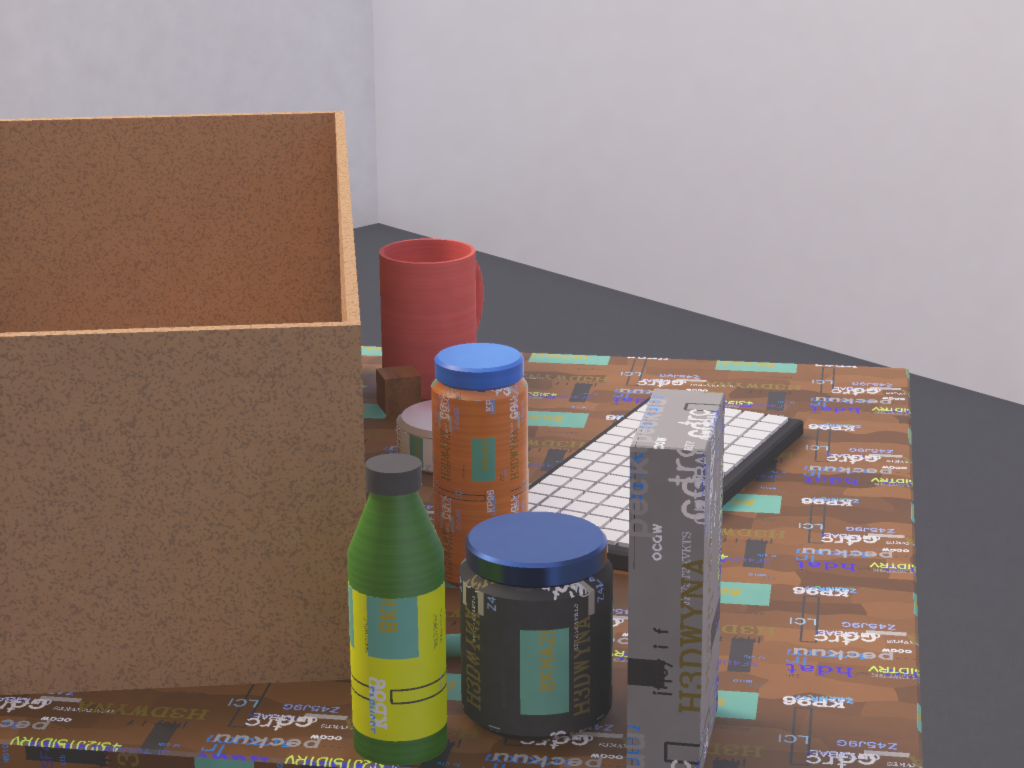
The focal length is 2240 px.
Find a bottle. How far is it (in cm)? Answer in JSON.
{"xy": [397, 620], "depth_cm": 120.3}
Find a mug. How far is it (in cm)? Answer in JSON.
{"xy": [427, 302], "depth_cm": 179.3}
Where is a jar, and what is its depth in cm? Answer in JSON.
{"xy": [536, 625], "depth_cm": 122.8}
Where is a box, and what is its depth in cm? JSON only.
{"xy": [674, 578], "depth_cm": 117.1}
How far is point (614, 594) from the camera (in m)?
1.447
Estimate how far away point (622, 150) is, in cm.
523.9
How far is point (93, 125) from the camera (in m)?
1.809
